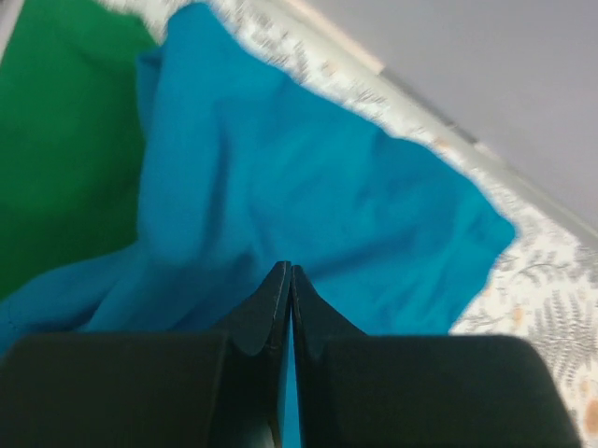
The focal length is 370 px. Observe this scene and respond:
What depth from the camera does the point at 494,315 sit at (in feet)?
1.074

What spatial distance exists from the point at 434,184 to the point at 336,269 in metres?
0.084

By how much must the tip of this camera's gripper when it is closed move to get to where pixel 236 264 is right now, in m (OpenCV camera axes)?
(-0.025, 0.000, 0.030)

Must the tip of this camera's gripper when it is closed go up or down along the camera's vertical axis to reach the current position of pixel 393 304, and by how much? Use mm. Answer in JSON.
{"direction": "down", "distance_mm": 27}

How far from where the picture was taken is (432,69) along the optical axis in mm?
277

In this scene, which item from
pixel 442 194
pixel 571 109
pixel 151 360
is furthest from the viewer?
pixel 571 109

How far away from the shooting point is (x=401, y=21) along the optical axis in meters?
0.242

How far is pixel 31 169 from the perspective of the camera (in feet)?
0.479

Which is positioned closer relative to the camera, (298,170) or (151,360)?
(151,360)

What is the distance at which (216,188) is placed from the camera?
6.91 inches

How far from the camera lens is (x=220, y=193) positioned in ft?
0.580

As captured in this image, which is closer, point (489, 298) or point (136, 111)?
point (136, 111)

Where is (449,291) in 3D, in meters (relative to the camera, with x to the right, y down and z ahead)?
(0.099, 0.040, 0.228)

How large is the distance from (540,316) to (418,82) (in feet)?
0.860

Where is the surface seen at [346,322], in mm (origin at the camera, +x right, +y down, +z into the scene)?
(13, 22, 87)

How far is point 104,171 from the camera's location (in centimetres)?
16.0

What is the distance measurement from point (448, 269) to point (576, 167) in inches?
8.56

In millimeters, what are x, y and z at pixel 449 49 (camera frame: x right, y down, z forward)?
(110, -124, 252)

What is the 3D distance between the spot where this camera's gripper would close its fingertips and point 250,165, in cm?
6.7

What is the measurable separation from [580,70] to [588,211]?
22.8 cm

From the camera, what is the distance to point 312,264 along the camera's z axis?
0.203 metres

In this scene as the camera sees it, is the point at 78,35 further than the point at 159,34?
No

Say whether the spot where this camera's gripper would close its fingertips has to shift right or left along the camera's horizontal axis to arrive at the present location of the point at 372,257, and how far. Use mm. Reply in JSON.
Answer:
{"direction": "right", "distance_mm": 49}

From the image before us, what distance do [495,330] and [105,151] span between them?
0.339 m

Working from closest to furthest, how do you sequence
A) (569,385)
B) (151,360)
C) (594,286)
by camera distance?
(151,360) → (569,385) → (594,286)

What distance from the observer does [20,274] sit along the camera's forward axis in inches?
5.81

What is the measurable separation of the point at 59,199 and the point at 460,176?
0.720 feet
